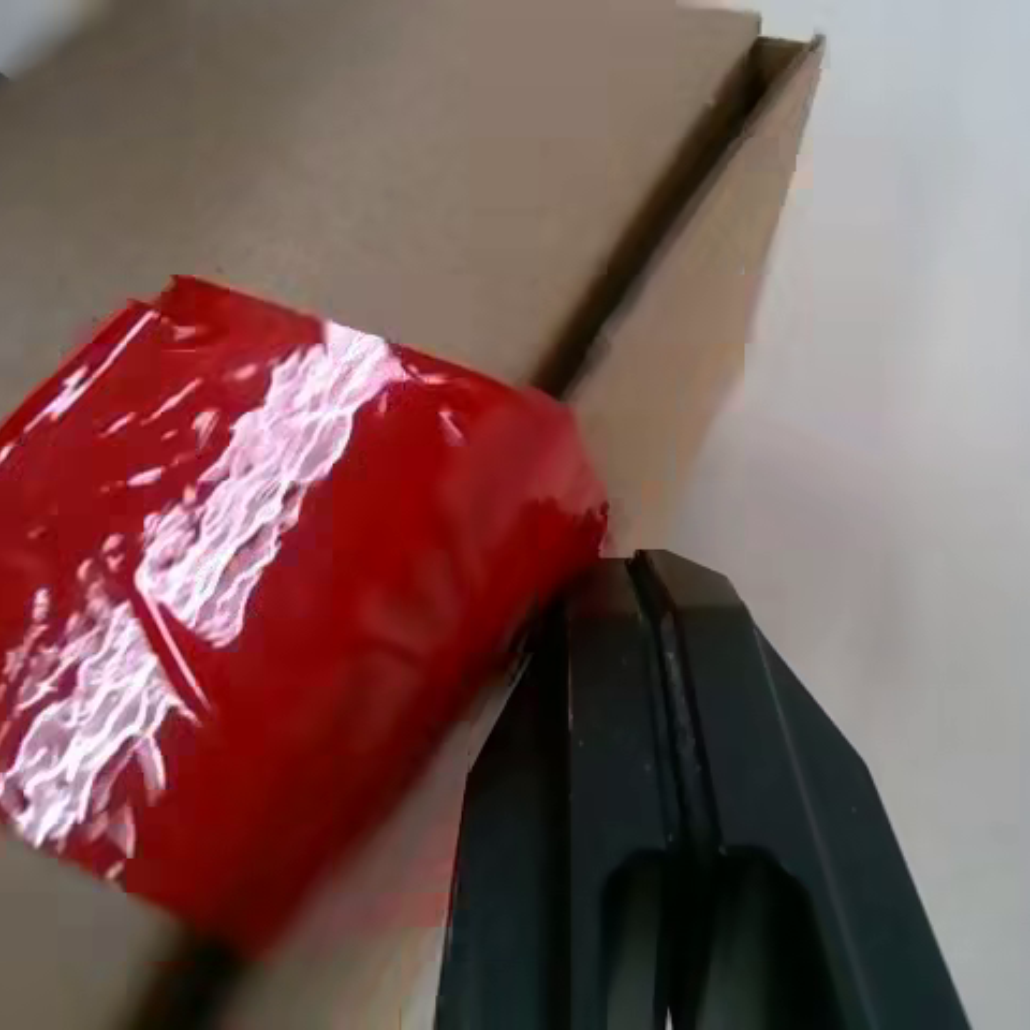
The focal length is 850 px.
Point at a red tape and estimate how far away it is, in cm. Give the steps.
Position in the image: (243, 644)
Edge pixels: (17, 832), (411, 350)
Apparent size = sqrt((411 - 17)^2 + (832 - 350)^2) = 623 px
Real size ≈ 4.5 cm
Depth = focal length * real size / apparent size = 850 * 4.5 / 623 = 6.1 cm
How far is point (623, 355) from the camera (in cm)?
8.3
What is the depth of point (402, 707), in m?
0.066
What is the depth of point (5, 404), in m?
0.074
